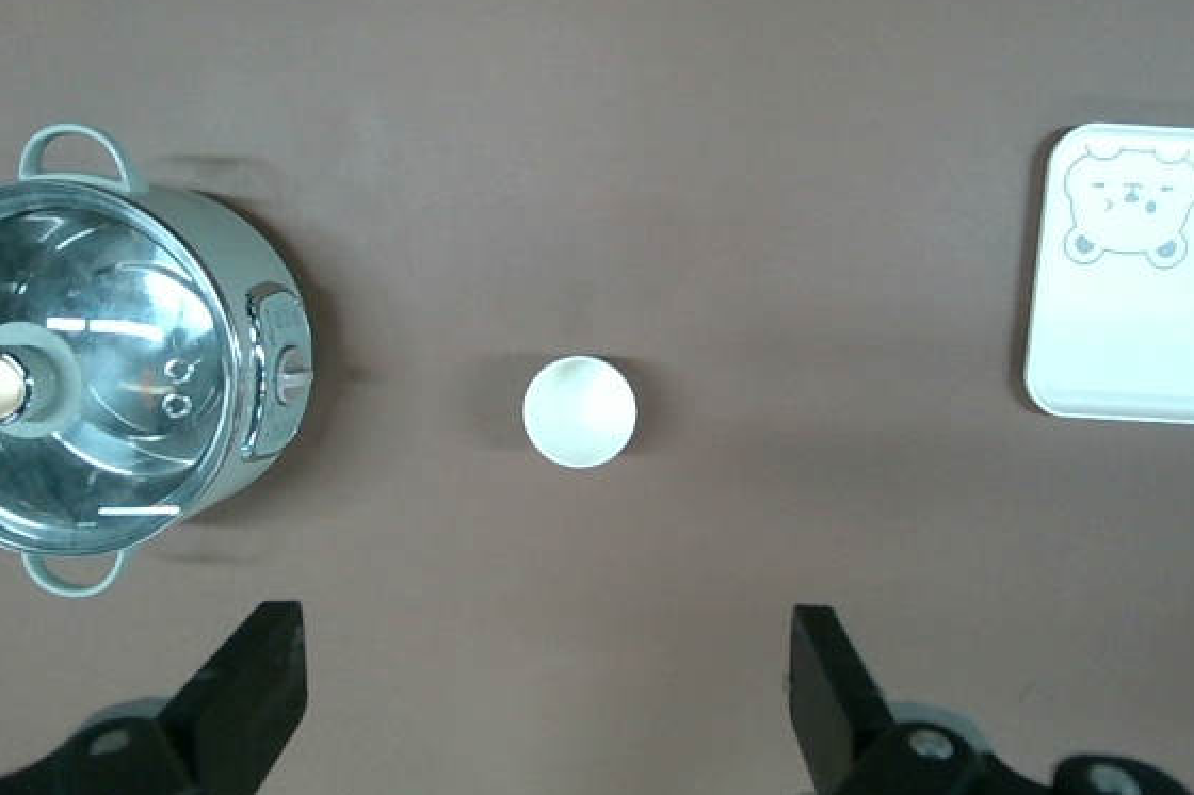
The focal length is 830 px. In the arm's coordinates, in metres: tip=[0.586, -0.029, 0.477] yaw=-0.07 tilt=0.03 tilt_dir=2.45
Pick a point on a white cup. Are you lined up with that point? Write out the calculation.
White cup: pixel (581, 401)
Going straight down, the gripper lands at: (600, 387)
Offset right in the picture ~ -0.013 m
Offset up in the picture ~ -0.010 m
Picture right, in the arm's axes = (cos(yaw), sin(yaw)) = (cos(-0.07), sin(-0.07)) = (0.998, -0.070)
Picture up, in the arm's axes = (-sin(yaw), cos(yaw)) = (0.070, 0.998)
Move = offset right * picture right + offset up * picture up = -0.013 * (0.998, -0.070) + (-0.010) * (0.070, 0.998) = (-0.014, -0.009) m
Goal = tip + move = (0.586, -0.029) + (-0.014, -0.009) = (0.572, -0.038) m
Length of the move = sqrt((-0.014)**2 + (-0.009)**2) = 0.017 m
Lined up (within 0.02 m)? 0.017 < 0.02, so yes
